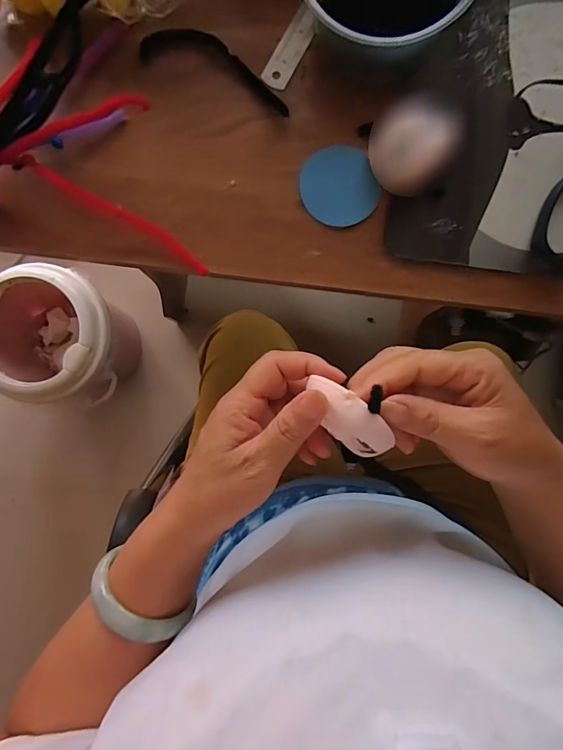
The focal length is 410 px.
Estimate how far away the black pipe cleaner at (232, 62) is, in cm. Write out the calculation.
Edges: (139, 48), (286, 106)
True size ≈ 11.3 cm
Apparent size = √((286 − 139)² + (106 − 48)²) = 158 px
Depth = focal length × true size / apparent size = 410 × 11.3 / 158 = 29.3 cm
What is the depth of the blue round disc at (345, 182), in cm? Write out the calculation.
Edges: (339, 145), (340, 228)
True size ≈ 6.0 cm
Apparent size = √((340 − 339)² + (228 − 145)²) = 83 px
Depth = focal length × true size / apparent size = 410 × 6.0 / 83 = 29.6 cm
